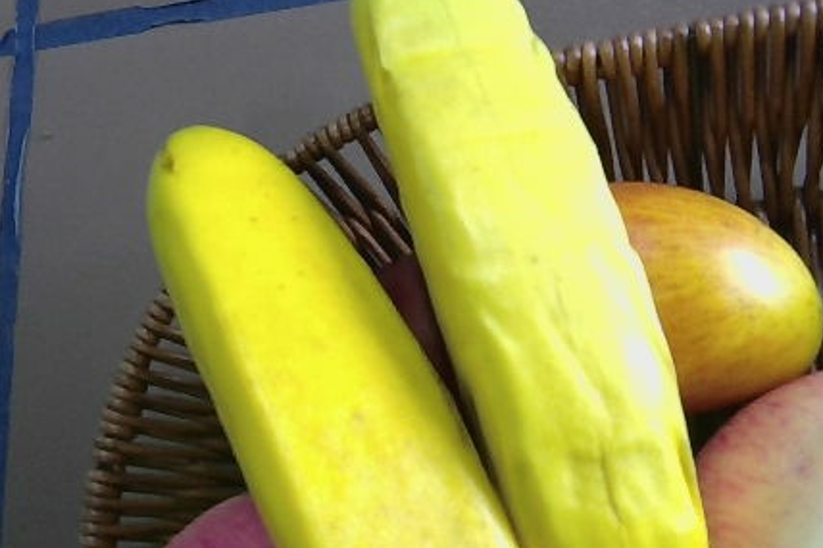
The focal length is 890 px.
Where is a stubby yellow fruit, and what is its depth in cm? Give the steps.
Position in the image: (737, 300)
Endpoints: (699, 191), (766, 390)
Apparent size = sqrt((766 - 699)^2 + (390 - 191)^2) = 210 px
Real size ≈ 4.3 cm
Distance = focal length * real size / apparent size = 890 * 4.3 / 210 = 18.2 cm
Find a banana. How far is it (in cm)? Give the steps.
Position in the image: (533, 268)
Endpoints: (451, 351), (649, 288)
Apparent size = sqrt((649 - 451)^2 + (351 - 288)^2) = 208 px
Real size ≈ 3.5 cm
Distance = focal length * real size / apparent size = 890 * 3.5 / 208 = 15.0 cm
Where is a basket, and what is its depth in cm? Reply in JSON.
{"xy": [720, 108], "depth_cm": 20.5}
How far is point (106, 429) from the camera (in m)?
0.23
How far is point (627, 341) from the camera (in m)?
0.14
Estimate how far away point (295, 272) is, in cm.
16.6
